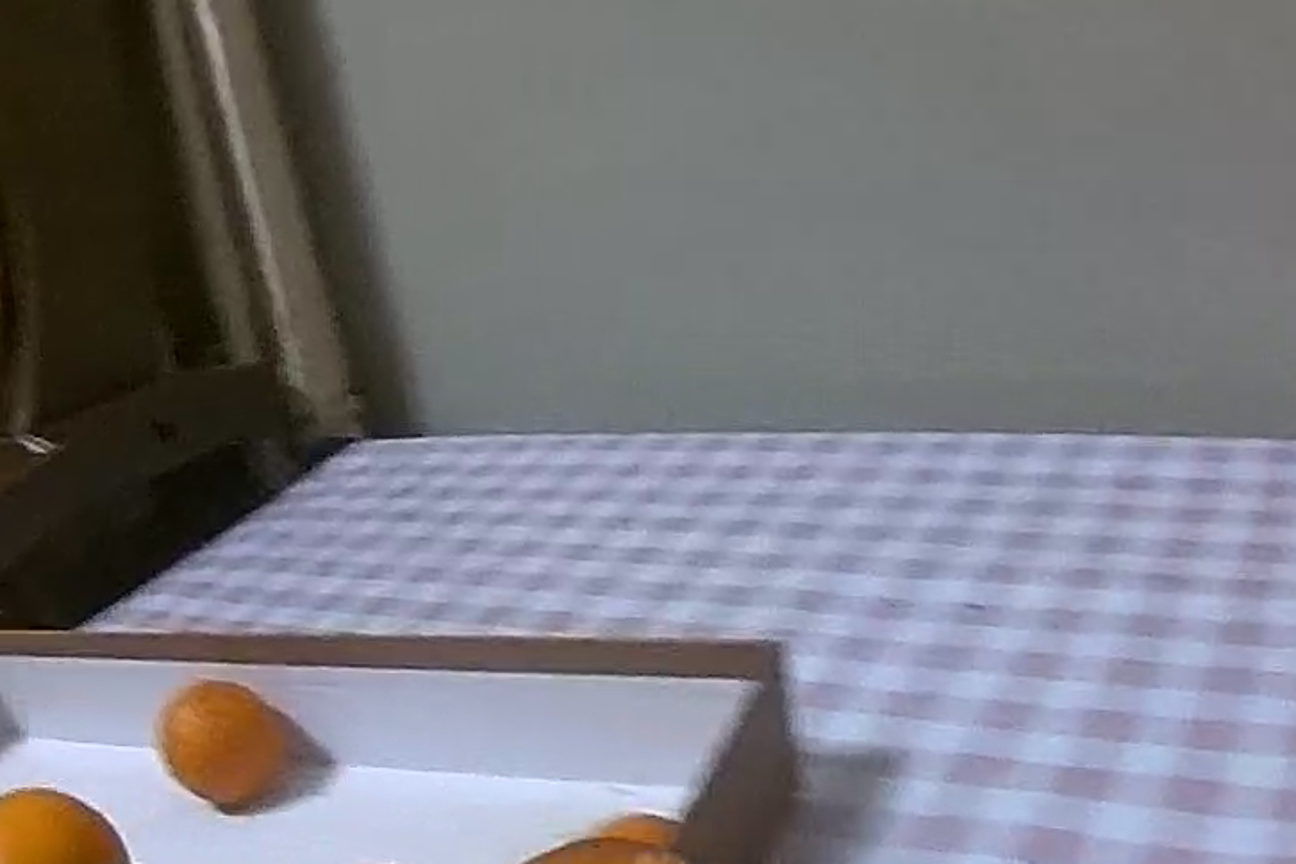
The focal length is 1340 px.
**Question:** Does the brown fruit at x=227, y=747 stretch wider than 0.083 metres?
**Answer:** No

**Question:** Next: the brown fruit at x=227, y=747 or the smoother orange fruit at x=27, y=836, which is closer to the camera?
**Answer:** smoother orange fruit

